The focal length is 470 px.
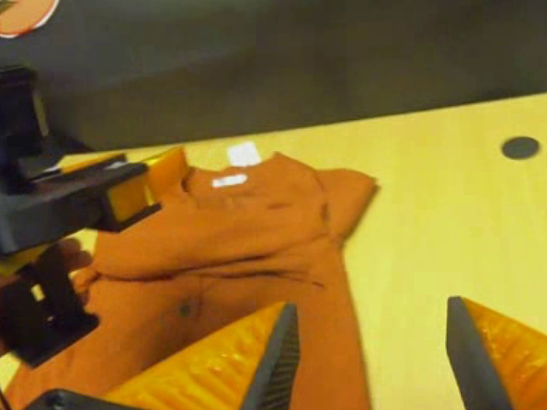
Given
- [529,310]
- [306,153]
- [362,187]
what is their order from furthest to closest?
[306,153] → [362,187] → [529,310]

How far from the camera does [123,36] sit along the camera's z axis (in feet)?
2.353

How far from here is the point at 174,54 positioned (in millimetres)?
722

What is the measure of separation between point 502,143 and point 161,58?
57.7cm

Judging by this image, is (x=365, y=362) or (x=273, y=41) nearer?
(x=365, y=362)

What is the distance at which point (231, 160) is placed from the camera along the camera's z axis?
794 mm

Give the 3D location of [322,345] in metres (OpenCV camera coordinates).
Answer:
(0.042, 0.160, 0.432)

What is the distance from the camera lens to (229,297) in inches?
20.76

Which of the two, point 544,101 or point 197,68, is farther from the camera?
point 197,68

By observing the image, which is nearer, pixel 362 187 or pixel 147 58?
pixel 362 187

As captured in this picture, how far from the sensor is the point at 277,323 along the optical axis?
0.146 metres

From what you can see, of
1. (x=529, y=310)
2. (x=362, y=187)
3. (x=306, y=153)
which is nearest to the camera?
(x=529, y=310)

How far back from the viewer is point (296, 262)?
525 mm

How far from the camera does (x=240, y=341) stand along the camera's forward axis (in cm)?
13.4

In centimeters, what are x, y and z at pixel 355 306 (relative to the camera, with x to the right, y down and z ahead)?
(8.0, 12.2, 46.3)

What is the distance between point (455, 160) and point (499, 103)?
6.97 inches

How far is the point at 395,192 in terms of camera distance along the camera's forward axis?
582 mm

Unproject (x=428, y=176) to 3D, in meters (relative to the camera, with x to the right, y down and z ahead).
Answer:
(0.207, -0.041, 0.584)

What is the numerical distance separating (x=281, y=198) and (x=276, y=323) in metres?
0.480

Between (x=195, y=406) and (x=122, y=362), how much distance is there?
44.4 centimetres

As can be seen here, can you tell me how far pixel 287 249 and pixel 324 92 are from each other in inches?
13.08

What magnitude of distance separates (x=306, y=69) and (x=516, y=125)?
348 mm

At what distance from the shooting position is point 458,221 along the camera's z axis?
0.503 meters
